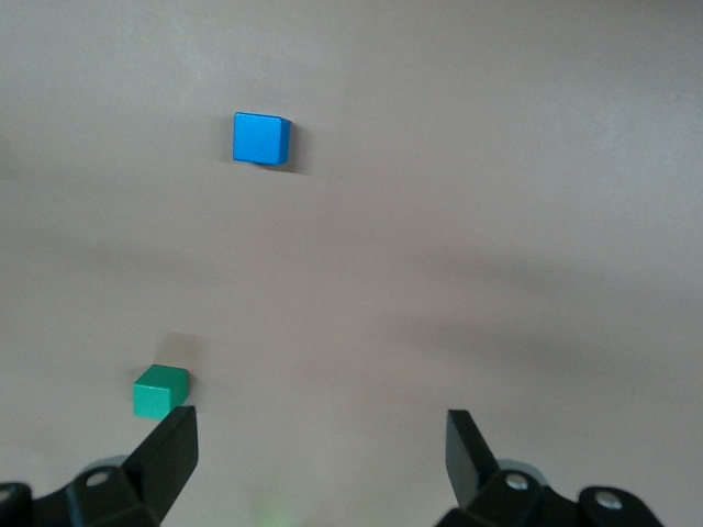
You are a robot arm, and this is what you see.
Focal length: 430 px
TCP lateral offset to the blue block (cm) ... left 8.3
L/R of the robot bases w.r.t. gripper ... left
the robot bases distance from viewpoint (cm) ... 12.5
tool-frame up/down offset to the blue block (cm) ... up 15.7
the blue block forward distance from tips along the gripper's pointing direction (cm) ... 29.7
